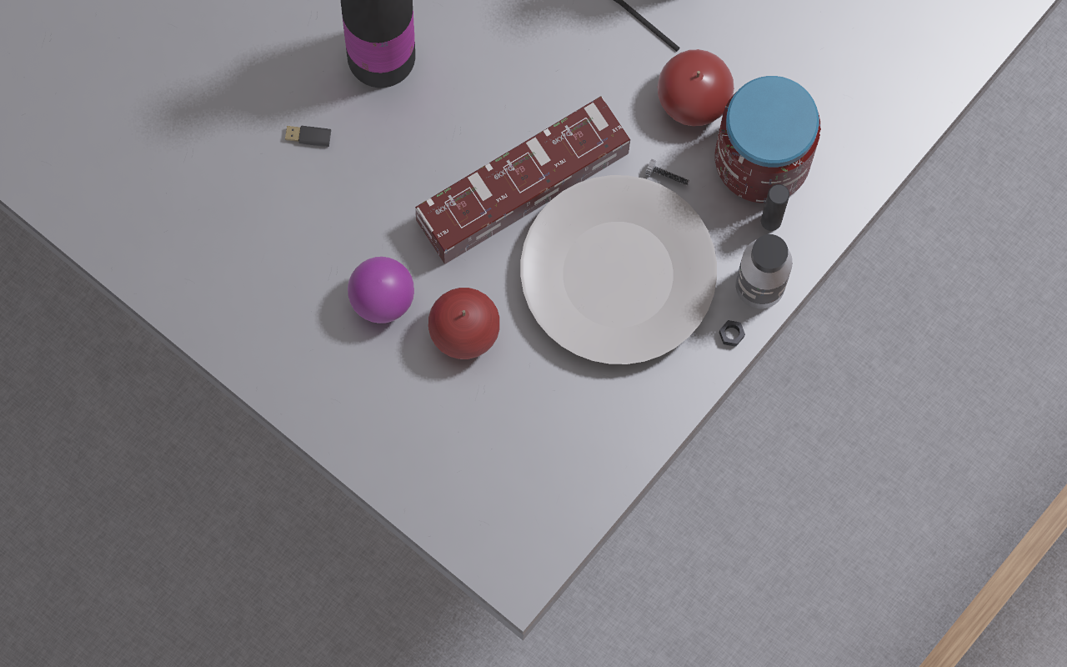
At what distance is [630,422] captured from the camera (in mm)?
2850

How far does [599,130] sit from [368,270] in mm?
235

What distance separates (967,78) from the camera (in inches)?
115.49

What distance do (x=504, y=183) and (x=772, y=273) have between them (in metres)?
0.246

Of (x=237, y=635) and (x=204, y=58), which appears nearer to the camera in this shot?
(x=204, y=58)

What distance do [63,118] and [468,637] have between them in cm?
101.6

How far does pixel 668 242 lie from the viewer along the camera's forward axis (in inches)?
113.57

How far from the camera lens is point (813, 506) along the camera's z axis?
3.759 metres

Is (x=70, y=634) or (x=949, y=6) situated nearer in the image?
(x=949, y=6)

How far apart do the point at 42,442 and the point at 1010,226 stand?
1.129m

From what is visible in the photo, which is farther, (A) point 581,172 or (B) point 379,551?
(B) point 379,551

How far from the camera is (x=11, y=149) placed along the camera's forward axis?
114.34 inches

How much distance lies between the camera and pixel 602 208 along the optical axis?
2888 mm

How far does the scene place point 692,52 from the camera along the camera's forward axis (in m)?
2.881

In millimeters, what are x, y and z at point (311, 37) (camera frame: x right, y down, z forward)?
(-194, -259, 2934)

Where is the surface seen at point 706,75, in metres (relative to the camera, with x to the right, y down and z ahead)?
(0.148, -0.221, 2.867)

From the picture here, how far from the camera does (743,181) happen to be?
9.360ft
